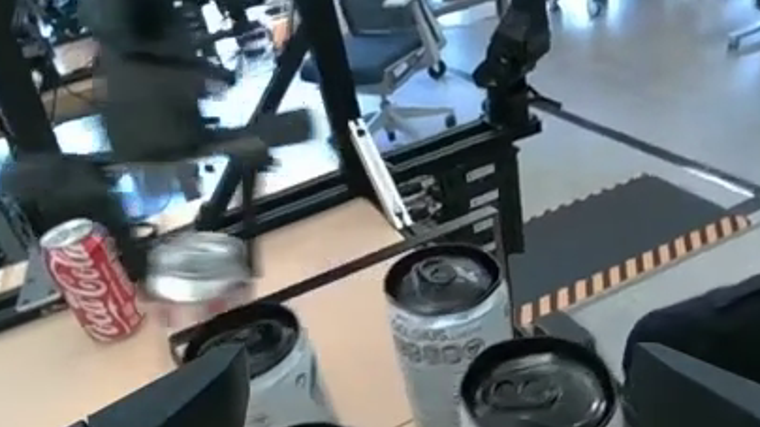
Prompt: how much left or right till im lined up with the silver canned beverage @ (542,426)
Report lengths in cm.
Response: 4.2 cm to the right

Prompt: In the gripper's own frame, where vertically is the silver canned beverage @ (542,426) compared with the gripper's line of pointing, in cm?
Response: 6.2 cm down

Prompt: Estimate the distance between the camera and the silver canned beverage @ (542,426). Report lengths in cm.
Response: 20.0 cm

